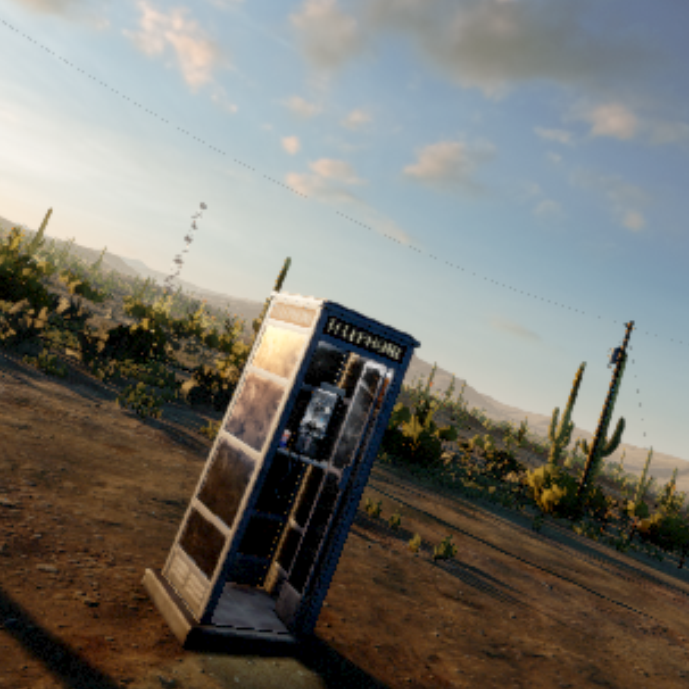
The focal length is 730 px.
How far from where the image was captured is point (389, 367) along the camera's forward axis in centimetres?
629

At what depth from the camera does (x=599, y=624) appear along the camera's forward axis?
37.5 ft

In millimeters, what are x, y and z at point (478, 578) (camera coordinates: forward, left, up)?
(11782, -2222, -3706)

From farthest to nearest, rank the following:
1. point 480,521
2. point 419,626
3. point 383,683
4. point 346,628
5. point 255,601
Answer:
point 480,521, point 419,626, point 346,628, point 255,601, point 383,683

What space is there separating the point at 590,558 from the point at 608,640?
10132 mm

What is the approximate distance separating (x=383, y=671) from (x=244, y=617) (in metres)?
1.30

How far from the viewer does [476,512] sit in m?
20.9

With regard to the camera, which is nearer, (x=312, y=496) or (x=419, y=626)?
(x=312, y=496)

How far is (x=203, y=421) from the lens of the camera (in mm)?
18855

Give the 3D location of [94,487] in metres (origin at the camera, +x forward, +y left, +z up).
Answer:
(9.29, 2.84, -1.66)

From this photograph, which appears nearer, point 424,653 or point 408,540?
point 424,653

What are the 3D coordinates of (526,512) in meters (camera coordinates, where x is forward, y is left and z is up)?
(27.21, -6.97, -6.29)

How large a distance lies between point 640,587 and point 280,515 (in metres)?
13.6

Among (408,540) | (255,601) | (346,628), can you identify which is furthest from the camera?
(408,540)

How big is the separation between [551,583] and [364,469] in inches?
355

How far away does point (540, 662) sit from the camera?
27.4 feet

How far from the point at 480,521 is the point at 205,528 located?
14.0m

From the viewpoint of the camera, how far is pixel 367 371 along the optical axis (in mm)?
6599

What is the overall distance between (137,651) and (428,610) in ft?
14.5

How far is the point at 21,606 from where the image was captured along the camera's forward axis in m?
5.60

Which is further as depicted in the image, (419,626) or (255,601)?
(419,626)

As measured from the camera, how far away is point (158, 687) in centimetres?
498

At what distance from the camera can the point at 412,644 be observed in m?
7.47
